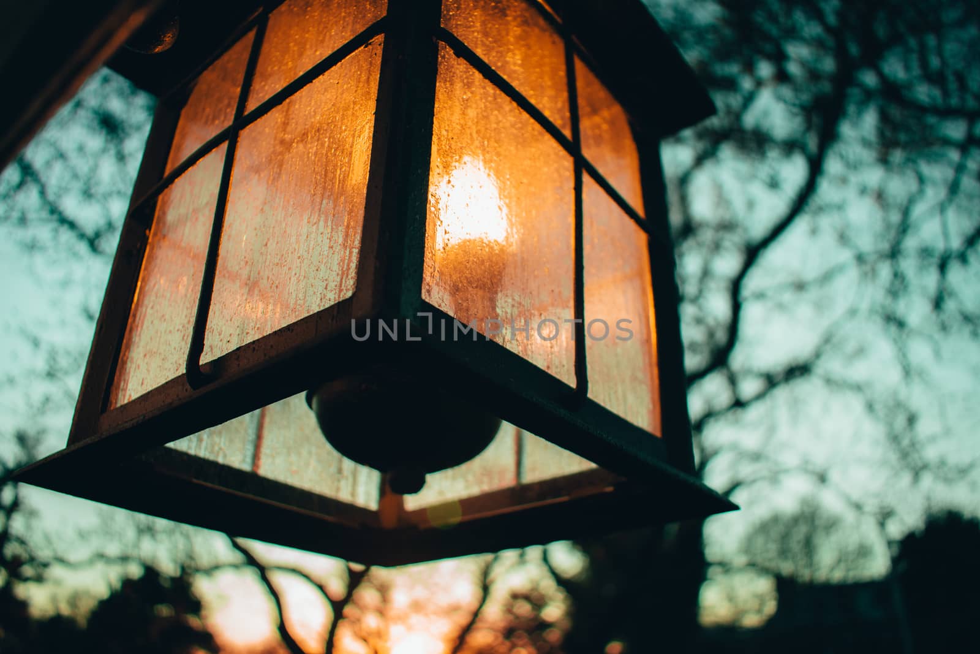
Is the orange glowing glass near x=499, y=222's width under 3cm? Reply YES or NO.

NO

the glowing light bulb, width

4.3cm

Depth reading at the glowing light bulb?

42.8cm

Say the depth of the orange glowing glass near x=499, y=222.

44.9cm

